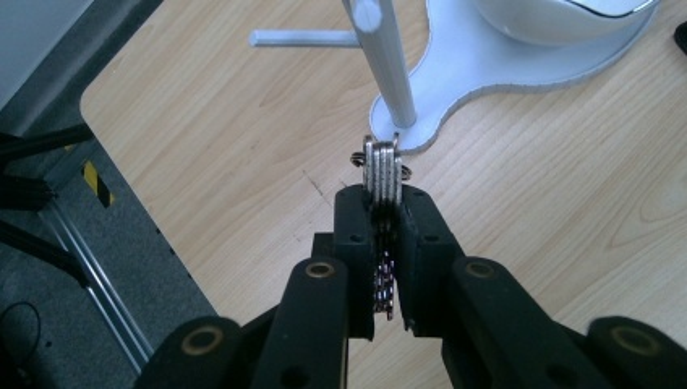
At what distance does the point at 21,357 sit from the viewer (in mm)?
1168

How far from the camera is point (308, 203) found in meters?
0.313

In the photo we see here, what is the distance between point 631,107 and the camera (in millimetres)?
256

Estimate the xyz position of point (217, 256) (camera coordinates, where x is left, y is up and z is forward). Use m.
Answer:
(0.118, -0.058, 0.330)

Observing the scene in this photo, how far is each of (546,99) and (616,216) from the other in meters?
0.100

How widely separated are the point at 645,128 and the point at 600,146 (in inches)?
1.24

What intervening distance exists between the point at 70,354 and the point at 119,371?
201 mm

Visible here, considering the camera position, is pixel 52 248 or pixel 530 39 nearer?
pixel 530 39

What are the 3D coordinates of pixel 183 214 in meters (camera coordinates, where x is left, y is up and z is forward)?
(0.157, -0.020, 0.345)

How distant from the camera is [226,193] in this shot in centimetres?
33.5

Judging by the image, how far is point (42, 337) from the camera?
1152 mm

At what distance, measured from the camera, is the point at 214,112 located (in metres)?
0.350

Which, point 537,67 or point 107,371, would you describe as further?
point 107,371

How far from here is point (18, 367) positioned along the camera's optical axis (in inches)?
45.89

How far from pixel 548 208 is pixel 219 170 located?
28.7cm

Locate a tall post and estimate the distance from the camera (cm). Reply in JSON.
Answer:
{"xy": [388, 55], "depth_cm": 17.6}

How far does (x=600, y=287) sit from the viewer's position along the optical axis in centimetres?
24.9

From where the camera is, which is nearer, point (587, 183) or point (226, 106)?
point (587, 183)
